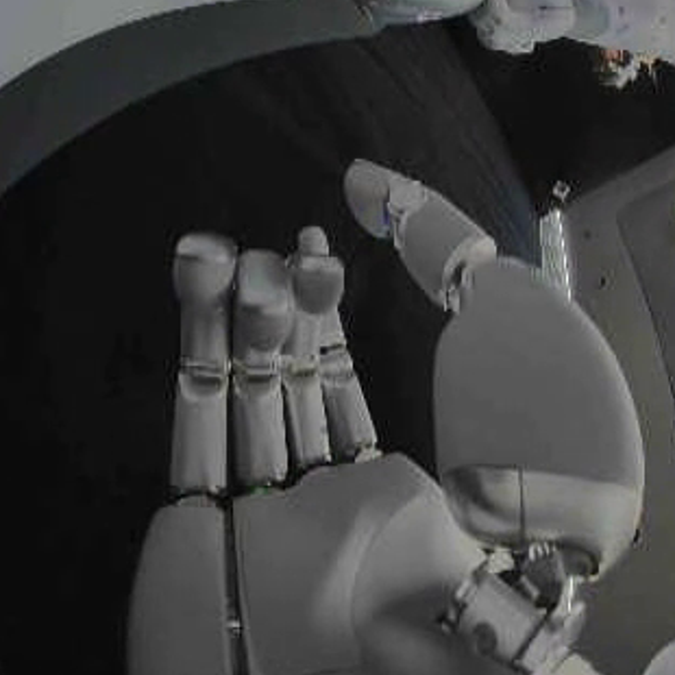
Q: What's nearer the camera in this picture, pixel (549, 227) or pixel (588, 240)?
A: Pixel (588, 240)
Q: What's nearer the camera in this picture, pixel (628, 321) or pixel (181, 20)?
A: Pixel (181, 20)
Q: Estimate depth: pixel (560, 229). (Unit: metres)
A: 2.31 m
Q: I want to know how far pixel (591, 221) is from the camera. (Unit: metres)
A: 2.04 m
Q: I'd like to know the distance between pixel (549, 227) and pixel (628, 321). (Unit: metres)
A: 1.20 m
